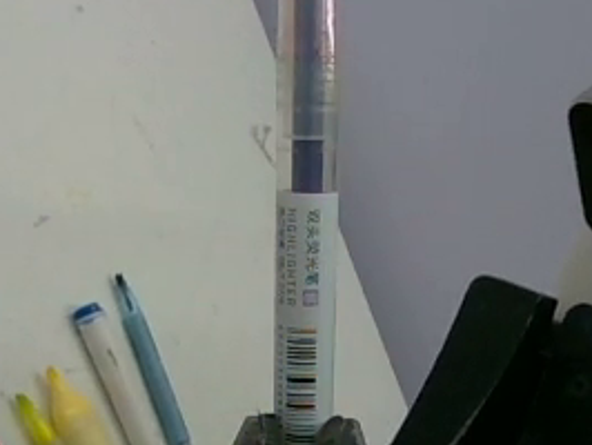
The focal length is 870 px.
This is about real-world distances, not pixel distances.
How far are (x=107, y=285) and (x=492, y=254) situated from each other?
0.420 m

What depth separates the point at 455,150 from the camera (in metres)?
0.817

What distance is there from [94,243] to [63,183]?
0.037 m

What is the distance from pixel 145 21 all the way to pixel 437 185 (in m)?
0.314

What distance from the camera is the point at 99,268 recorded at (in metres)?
0.492

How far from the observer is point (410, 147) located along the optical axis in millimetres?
837

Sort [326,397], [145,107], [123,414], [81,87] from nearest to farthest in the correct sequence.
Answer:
[326,397] < [123,414] < [81,87] < [145,107]

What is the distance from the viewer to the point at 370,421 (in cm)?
70.0

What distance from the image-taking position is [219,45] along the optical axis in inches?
29.64

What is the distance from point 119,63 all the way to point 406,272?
0.358 meters

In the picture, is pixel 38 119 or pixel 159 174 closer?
pixel 38 119

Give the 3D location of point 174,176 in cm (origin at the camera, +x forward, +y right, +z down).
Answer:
(60.2, -8.1, -3.0)

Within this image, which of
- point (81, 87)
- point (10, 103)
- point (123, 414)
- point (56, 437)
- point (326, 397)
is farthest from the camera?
point (81, 87)

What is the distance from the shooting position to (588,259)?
219mm

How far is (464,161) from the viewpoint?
813 millimetres

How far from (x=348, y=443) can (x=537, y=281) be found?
0.682 metres

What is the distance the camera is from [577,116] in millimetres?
203

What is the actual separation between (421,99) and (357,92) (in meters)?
0.068

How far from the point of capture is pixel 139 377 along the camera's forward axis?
18.98 inches

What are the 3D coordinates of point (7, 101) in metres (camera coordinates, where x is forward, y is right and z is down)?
(0.490, -0.155, -0.065)

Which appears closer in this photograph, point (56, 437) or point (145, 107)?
point (56, 437)

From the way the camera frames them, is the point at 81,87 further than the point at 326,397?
Yes

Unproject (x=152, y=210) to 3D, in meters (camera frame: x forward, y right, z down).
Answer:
(0.561, -0.090, -0.007)
